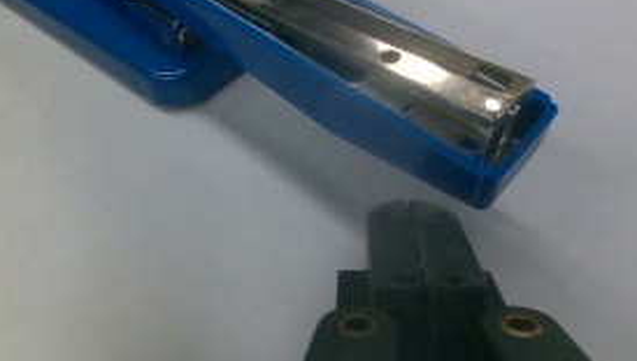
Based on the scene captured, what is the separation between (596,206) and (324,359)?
0.090 metres

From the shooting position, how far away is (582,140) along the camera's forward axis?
0.130 meters

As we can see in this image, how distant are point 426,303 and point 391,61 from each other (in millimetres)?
48

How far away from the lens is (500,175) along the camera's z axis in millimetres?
86

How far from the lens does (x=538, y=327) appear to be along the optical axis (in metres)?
0.066

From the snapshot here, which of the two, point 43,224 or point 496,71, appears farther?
point 43,224

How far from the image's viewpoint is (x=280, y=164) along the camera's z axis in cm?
13.0

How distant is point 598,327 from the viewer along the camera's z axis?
0.334 ft

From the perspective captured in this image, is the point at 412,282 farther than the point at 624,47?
No

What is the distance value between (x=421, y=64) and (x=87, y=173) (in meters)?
0.088

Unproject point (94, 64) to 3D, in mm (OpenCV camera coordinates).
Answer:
(-64, -33, 154)

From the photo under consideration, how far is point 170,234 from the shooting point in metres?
0.120

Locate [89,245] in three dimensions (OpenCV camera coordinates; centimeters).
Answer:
(-5.2, 1.5, 12.0)

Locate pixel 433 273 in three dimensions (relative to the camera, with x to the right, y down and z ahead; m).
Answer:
(0.018, 0.014, 0.076)

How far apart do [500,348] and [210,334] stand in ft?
0.213

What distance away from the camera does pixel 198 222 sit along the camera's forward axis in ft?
0.399

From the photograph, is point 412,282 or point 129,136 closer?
point 412,282

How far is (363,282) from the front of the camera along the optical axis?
0.083 metres

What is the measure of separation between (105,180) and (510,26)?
0.126m

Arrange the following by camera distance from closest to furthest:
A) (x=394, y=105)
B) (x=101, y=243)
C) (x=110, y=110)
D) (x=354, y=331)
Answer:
(x=354, y=331)
(x=394, y=105)
(x=101, y=243)
(x=110, y=110)

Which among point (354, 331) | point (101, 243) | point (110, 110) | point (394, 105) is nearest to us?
point (354, 331)

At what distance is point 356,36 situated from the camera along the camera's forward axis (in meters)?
0.103

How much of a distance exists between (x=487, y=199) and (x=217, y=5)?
0.238 ft
